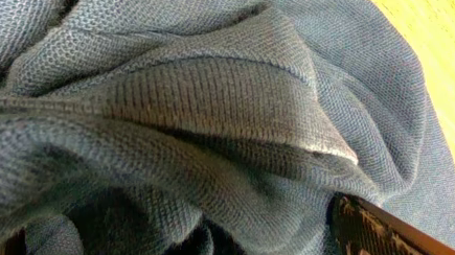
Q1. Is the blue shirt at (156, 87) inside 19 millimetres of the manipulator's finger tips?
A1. no

